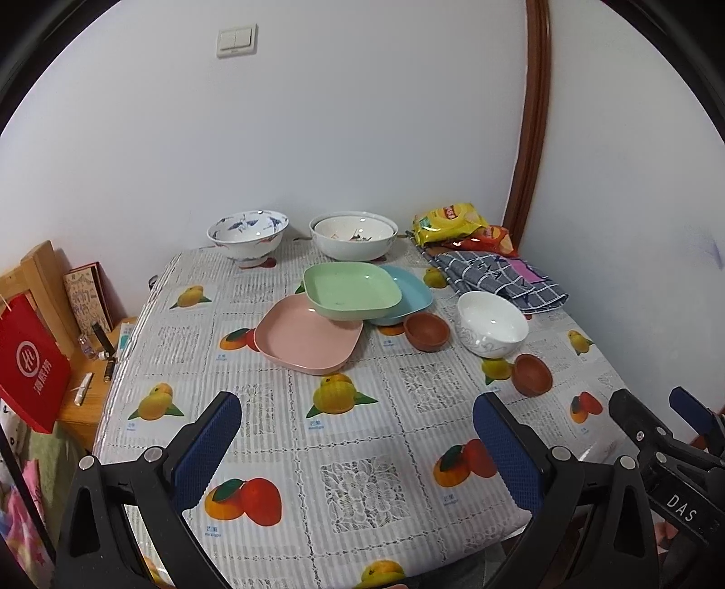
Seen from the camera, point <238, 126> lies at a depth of 479 mm.
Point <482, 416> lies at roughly 102 mm from the camera.
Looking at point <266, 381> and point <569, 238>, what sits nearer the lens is point <266, 381>.
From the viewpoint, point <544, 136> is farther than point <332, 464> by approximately 292 mm.
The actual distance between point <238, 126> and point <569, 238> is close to 882 mm.
